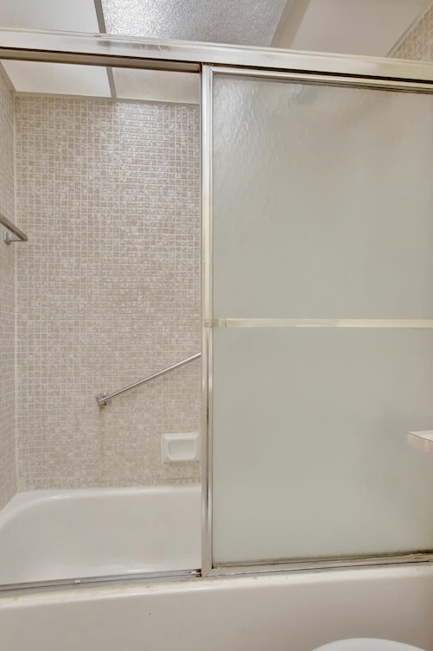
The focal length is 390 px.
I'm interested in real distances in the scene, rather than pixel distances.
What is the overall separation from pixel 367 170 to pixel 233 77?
0.51 m

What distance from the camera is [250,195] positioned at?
1.26 m

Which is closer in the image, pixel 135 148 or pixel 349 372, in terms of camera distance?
pixel 349 372

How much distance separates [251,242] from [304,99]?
0.49 meters

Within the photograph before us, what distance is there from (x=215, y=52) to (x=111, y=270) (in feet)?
3.57

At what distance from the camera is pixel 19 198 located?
6.47 feet

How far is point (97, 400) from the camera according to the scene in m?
1.98

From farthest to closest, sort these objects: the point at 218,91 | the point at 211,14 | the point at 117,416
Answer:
the point at 117,416, the point at 211,14, the point at 218,91

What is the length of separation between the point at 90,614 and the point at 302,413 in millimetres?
859

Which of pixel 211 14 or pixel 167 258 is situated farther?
pixel 167 258

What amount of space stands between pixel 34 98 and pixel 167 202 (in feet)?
2.63

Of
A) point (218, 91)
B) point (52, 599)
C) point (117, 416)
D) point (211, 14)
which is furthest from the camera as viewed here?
point (117, 416)

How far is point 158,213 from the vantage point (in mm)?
2089

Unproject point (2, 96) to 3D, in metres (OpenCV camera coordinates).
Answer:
(-0.97, -1.02, 1.83)

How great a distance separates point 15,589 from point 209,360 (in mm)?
877

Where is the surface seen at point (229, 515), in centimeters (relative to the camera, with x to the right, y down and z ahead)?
(4, 60, 118)

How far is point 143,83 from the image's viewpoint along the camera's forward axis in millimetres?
1910

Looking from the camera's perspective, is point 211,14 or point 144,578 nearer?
point 144,578

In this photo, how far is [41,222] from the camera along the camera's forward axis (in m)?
1.99

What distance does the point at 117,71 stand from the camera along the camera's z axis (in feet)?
5.96

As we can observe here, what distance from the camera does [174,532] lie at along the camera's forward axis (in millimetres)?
1888

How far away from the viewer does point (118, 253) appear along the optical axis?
2.05 m

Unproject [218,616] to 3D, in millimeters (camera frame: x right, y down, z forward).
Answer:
(5, 859, 1085)
